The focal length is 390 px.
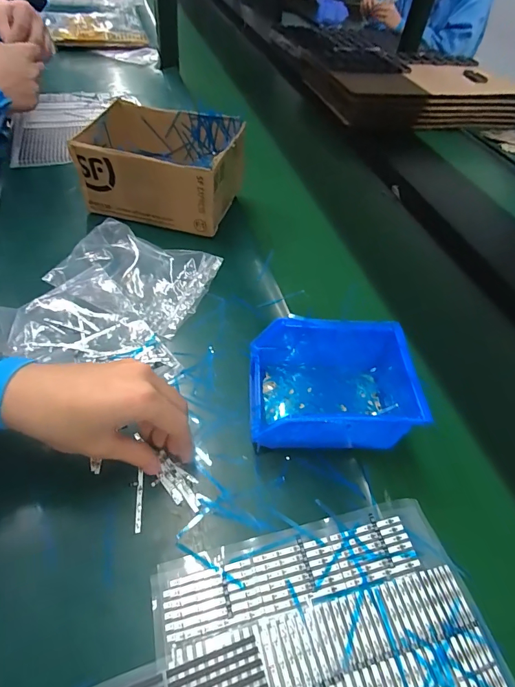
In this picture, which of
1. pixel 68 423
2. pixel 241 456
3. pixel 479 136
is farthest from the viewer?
pixel 479 136

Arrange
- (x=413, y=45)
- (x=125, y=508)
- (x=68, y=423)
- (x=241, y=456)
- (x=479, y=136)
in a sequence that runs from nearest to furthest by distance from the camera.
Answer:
1. (x=68, y=423)
2. (x=125, y=508)
3. (x=241, y=456)
4. (x=479, y=136)
5. (x=413, y=45)

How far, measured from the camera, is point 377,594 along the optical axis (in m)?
0.28

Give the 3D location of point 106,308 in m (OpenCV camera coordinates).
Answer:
(-0.174, -0.040, 0.445)

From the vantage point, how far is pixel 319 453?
353 mm

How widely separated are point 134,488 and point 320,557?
0.527 feet

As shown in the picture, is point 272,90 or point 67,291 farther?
point 272,90

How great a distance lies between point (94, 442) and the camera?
0.920 feet

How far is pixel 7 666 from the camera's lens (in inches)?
9.89

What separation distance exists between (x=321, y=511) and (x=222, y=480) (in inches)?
3.42

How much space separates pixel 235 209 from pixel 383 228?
10.89 inches

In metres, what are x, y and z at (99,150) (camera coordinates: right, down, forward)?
(-0.200, -0.244, 0.487)

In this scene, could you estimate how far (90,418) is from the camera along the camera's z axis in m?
0.27

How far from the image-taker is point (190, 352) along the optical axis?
0.42m

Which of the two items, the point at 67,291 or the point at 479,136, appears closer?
the point at 67,291

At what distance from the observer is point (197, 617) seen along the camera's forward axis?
27.0 centimetres

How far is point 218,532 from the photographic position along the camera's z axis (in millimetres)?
308

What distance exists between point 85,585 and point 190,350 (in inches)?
8.83

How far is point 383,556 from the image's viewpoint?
0.980ft

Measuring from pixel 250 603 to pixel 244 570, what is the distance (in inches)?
0.81

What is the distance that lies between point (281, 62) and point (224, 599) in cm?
148.1

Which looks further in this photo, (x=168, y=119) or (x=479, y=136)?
(x=479, y=136)

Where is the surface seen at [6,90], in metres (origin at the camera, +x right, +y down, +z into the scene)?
(-0.352, -0.356, 0.542)
